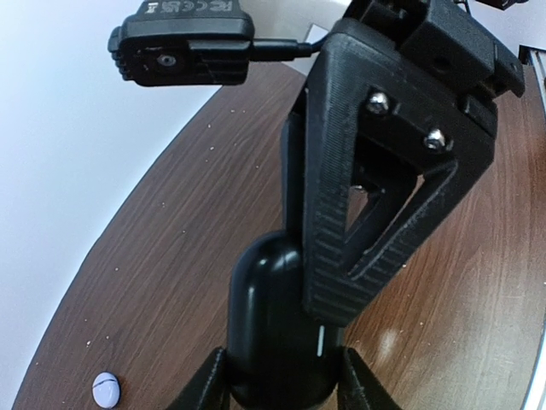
- At what distance from the camera does the spot at (394, 46) appear (m)?
- The camera's distance to the spot at (394, 46) comes out to 0.071 m.
- At what distance from the camera does the spot at (225, 51) appear (m)?
- The camera's distance to the spot at (225, 51) comes out to 0.091 m.
- At what distance from the camera does the spot at (175, 359) appear (m)?
- The camera's distance to the spot at (175, 359) comes out to 0.298 m.
- At what distance from the camera does the spot at (354, 369) appear (m)?
- The camera's distance to the spot at (354, 369) comes out to 0.075 m.
- At what distance from the camera does the spot at (278, 277) appear (m)?
- The camera's distance to the spot at (278, 277) comes out to 0.078 m.
- At what distance from the camera does the spot at (75, 135) appear (m)?
- The camera's distance to the spot at (75, 135) comes out to 0.458 m.
